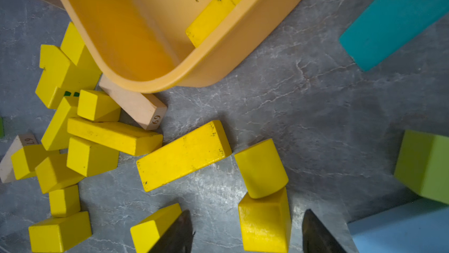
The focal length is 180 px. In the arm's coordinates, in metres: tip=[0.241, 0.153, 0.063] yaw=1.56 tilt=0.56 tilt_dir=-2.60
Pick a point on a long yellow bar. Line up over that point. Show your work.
Long yellow bar: at (183, 155)
Spot straight below the gripper: (257, 203)
Offset right in the image: about -0.067 m
Offset up in the image: about 0.023 m
Image right, in the arm's axes = (cos(yaw), sin(yaw)) = (cos(1.56), sin(1.56)) = (0.011, 1.000)
Image up, in the arm's axes = (-sin(yaw), cos(yaw)) = (-1.000, 0.011)
Move = offset right * image right + offset up * image up = -0.067 * (0.011, 1.000) + 0.023 * (-1.000, 0.011) = (-0.024, -0.067) m
New position = tip + move = (0.241, 0.153) + (-0.024, -0.067) = (0.217, 0.086) m
Distance to move = sqrt((-0.024)^2 + (-0.067)^2) = 0.071 m
Lined up already (within 0.02 m)? 0.071 >= 0.02, so no
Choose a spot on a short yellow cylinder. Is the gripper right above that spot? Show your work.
Short yellow cylinder: at (260, 169)
Spot straight below the gripper: (257, 203)
Offset right in the image: about 0.002 m
Offset up in the image: about 0.020 m
Image right, in the arm's axes = (cos(yaw), sin(yaw)) = (cos(1.56), sin(1.56)) = (0.011, 1.000)
Image up, in the arm's axes = (-sin(yaw), cos(yaw)) = (-1.000, 0.011)
Move = offset right * image right + offset up * image up = 0.002 * (0.011, 1.000) + 0.020 * (-1.000, 0.011) = (-0.020, 0.002) m
New position = tip + move = (0.241, 0.153) + (-0.020, 0.002) = (0.221, 0.155) m
Distance to move = sqrt((-0.020)^2 + 0.002^2) = 0.02010 m
Lined up (within 0.02 m)? 0.02010 >= 0.02, so no
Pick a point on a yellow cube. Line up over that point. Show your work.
Yellow cube: at (264, 224)
Spot straight below the gripper: (257, 203)
Offset right in the image: about 0.005 m
Offset up in the image: about -0.012 m
Image right, in the arm's axes = (cos(yaw), sin(yaw)) = (cos(1.56), sin(1.56)) = (0.011, 1.000)
Image up, in the arm's axes = (-sin(yaw), cos(yaw)) = (-1.000, 0.011)
Move = offset right * image right + offset up * image up = 0.005 * (0.011, 1.000) + (-0.012) * (-1.000, 0.011) = (0.012, 0.005) m
New position = tip + move = (0.241, 0.153) + (0.012, 0.005) = (0.253, 0.158) m
Distance to move = sqrt(0.012^2 + 0.005^2) = 0.013 m
Lined up already (within 0.02 m)? 0.013 < 0.02, so yes
